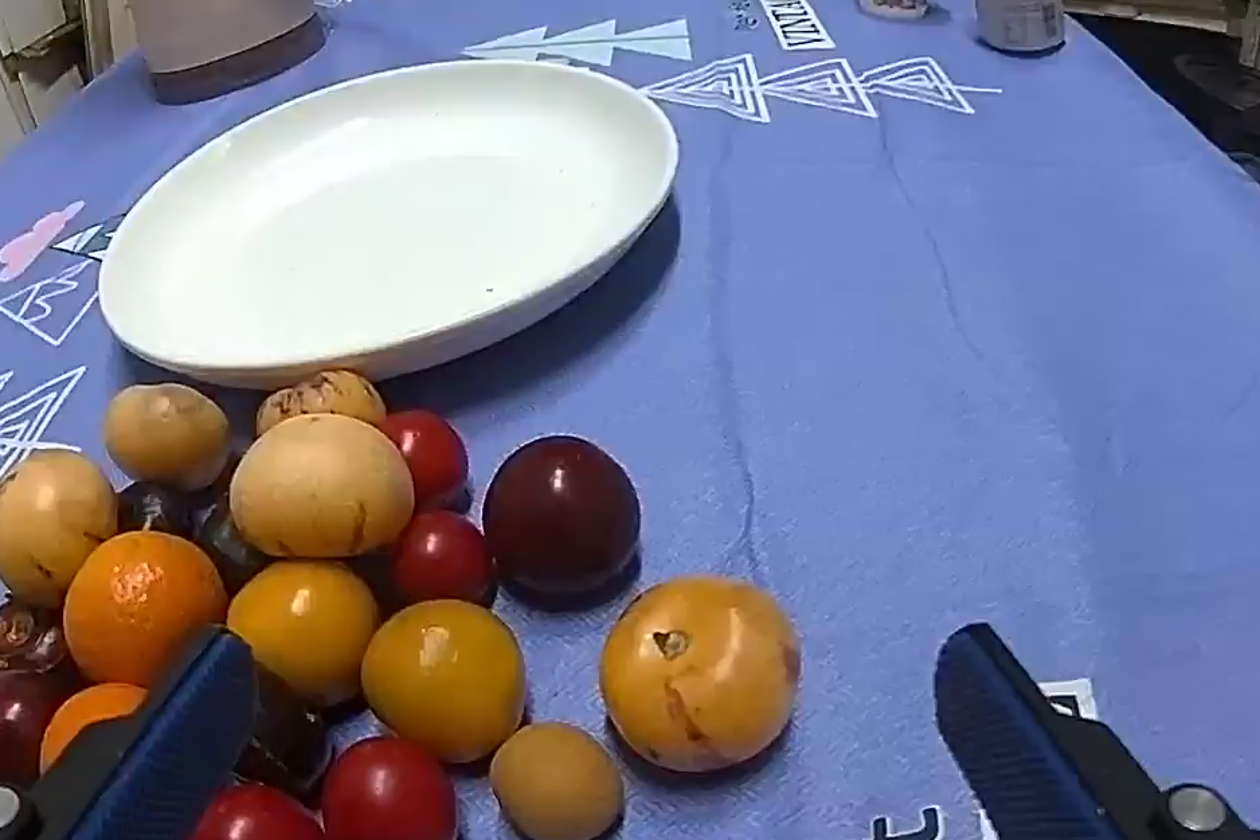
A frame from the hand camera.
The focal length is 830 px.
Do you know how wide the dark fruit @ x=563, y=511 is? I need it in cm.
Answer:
3.9 centimetres
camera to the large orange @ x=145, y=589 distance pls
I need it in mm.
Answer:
180 millimetres
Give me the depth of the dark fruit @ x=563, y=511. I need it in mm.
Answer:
200 millimetres
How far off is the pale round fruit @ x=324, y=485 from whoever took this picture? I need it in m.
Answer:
0.188 metres
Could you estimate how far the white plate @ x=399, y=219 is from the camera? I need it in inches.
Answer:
14.5 inches
